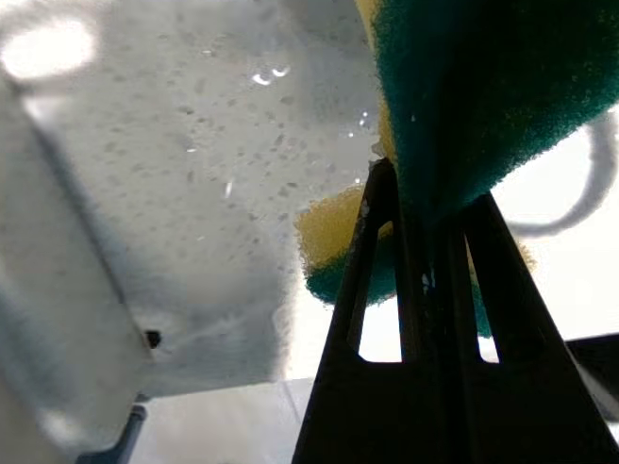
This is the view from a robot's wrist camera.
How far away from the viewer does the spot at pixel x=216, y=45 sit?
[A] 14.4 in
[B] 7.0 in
B
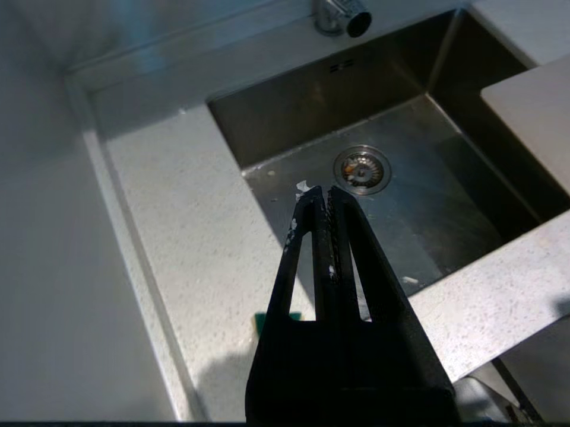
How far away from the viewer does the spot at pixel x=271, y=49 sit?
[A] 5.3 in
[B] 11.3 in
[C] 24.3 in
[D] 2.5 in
C
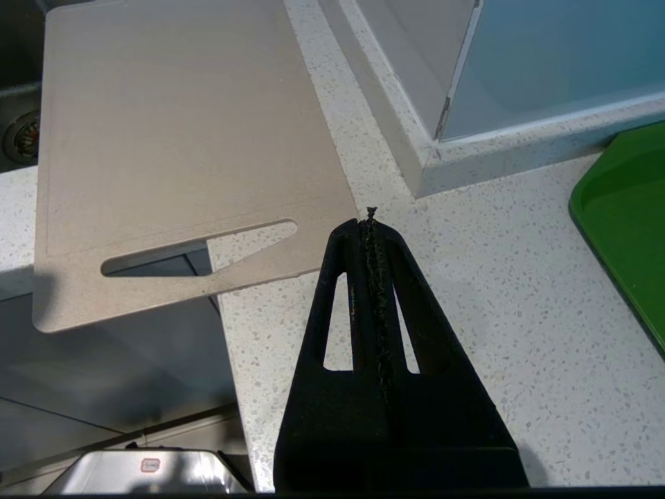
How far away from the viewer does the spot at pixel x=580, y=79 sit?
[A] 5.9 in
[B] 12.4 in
B
